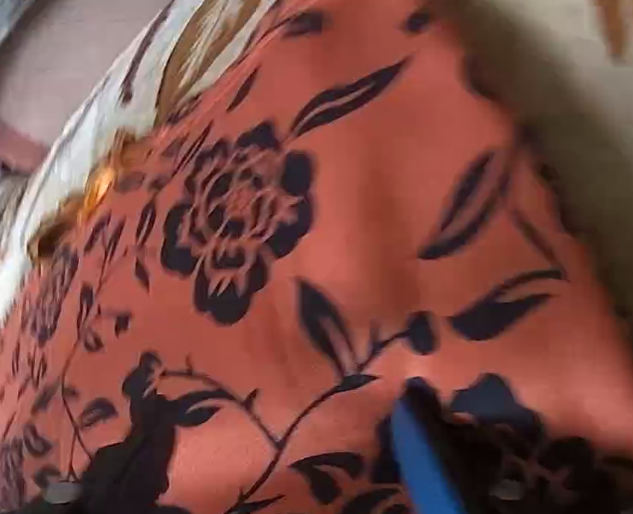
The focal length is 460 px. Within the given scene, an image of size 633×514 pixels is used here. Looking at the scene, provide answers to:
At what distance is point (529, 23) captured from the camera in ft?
0.404

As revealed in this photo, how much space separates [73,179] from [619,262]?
0.431m

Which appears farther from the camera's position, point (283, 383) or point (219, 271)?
point (219, 271)

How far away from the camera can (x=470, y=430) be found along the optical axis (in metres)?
0.083

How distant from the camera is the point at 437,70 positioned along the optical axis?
11.4 centimetres

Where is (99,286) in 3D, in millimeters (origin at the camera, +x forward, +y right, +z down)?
(211, -108, 14)

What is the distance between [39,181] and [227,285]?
0.488 m

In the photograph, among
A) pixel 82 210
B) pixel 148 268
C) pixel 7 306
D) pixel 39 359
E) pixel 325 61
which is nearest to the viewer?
pixel 325 61

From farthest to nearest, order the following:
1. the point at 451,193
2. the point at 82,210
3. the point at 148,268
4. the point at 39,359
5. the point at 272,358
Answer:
the point at 82,210, the point at 39,359, the point at 148,268, the point at 272,358, the point at 451,193

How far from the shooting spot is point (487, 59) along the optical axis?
0.438 ft

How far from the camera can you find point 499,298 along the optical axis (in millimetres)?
86

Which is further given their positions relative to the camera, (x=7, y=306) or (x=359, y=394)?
(x=7, y=306)

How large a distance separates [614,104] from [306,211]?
95mm

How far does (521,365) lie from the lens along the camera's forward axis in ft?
0.259

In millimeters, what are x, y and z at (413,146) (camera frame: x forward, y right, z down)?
(114, 25, -28)

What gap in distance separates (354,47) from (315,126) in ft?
0.106

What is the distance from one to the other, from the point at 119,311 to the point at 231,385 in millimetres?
86

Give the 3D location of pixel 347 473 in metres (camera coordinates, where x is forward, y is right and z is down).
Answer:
(0.101, 0.008, 0.051)

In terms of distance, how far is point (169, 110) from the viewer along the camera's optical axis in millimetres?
305

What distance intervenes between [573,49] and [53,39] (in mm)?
592

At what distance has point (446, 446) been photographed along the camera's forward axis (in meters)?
0.079

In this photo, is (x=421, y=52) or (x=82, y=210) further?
(x=82, y=210)

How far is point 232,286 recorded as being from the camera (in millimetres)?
146
